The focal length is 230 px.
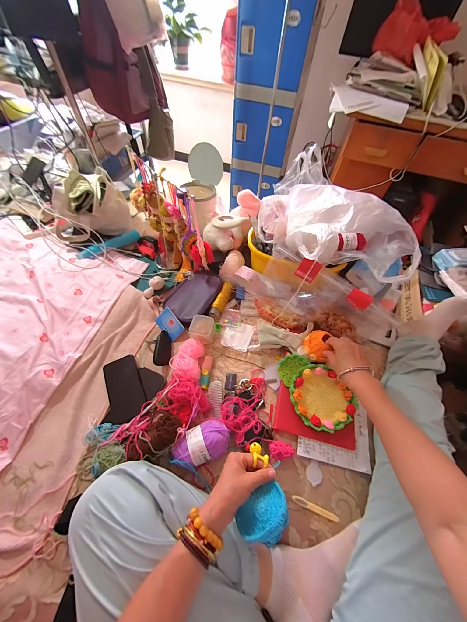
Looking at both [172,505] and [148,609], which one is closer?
[148,609]

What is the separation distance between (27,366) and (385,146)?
1.570 m

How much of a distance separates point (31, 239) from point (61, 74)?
57.7cm

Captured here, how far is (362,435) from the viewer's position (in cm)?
51.4

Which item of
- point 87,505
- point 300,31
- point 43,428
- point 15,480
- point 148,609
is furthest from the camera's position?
point 300,31

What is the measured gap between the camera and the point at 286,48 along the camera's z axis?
1056mm

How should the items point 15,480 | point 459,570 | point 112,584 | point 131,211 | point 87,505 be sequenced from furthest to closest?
point 131,211, point 15,480, point 87,505, point 112,584, point 459,570

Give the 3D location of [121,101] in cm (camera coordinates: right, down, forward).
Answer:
(-43.8, -82.1, 89.5)

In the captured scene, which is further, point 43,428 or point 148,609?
point 43,428

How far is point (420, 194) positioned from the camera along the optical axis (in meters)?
1.270

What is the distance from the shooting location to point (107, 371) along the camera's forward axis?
569mm

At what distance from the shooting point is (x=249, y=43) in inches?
42.36

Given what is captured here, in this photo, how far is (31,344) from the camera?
56.7 centimetres

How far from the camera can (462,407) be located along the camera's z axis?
88.5cm

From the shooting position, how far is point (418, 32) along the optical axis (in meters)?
0.961

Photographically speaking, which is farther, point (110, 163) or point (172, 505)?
point (110, 163)

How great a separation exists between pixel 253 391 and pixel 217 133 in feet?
7.689

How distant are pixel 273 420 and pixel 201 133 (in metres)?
2.462

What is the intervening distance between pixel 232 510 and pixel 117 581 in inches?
6.34

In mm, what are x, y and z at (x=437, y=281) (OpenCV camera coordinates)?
(1006, -146, 1126)

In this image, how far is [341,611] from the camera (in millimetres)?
340

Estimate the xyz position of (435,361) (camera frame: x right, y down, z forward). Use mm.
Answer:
(510, 127, 578)

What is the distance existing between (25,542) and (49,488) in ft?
0.244
